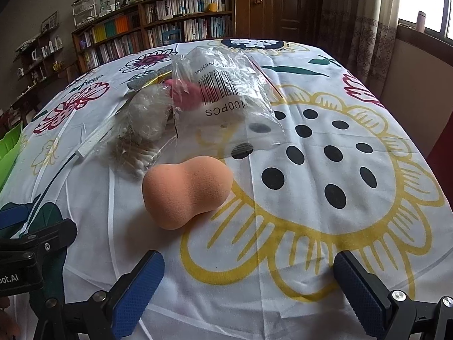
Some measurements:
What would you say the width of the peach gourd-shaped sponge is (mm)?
Around 32 millimetres, I'd say.
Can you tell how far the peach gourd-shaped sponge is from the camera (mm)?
Close to 108 millimetres.
